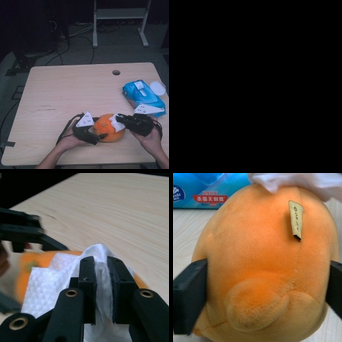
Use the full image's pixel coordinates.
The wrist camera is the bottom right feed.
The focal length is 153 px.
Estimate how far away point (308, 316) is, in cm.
7.4
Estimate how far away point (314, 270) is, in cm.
7.5
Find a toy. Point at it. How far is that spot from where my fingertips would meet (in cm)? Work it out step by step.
Where the fingertips would meet: pixel (264, 267), depth: about 11.4 cm
Toy: pixel (260, 260), depth: about 7.5 cm
Forward = object depth - fingertip depth = 7.5 - 11.4 = -3.9 cm
Right of the fingertips: about -0.5 cm
Down from the fingertips: about -0.6 cm
Straight-line distance = sqrt(forward^2 + right^2 + down^2) = sqrt((-3.9)^2 + (-0.5)^2 + (-0.6)^2) = 4.0 cm
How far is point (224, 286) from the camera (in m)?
0.079
